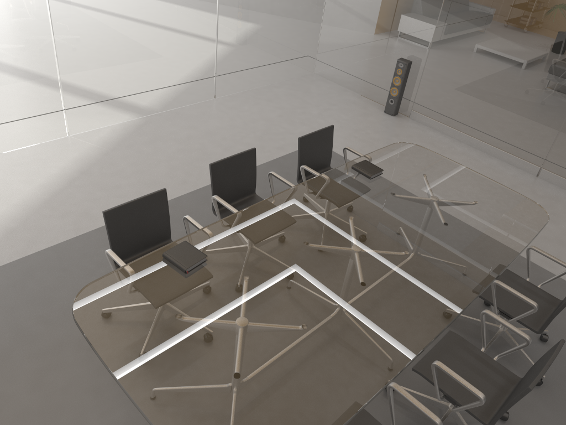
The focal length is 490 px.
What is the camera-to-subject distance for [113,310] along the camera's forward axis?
2.32m

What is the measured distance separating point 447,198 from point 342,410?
195cm

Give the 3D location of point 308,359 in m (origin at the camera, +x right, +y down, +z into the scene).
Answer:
(0.11, 0.67, 2.22)

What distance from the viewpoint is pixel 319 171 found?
415 cm

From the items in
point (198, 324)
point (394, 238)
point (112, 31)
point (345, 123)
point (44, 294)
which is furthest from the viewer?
point (345, 123)

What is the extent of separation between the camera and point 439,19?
5641 millimetres

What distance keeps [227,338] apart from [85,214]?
2.28 meters

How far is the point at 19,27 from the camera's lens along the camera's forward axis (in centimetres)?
417

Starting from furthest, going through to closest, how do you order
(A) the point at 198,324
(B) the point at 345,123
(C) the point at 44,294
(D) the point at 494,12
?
(B) the point at 345,123 > (D) the point at 494,12 > (C) the point at 44,294 > (A) the point at 198,324

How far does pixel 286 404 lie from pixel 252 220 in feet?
4.10

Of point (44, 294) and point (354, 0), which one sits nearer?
point (44, 294)

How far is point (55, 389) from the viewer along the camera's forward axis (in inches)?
108

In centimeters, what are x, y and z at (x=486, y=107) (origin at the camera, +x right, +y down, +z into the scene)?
(233, -120, 561)

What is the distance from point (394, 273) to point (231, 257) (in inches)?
36.3

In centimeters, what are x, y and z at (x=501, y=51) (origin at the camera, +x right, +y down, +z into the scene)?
(235, -174, 528)

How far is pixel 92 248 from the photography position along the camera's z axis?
12.1 ft

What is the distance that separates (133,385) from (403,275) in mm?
1541

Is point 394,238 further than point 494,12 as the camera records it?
No

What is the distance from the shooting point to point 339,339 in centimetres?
234

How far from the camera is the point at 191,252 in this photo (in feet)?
8.75

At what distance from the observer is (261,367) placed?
2.16 m

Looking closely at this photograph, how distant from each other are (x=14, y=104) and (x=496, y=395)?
14.7ft

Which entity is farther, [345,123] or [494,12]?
[345,123]
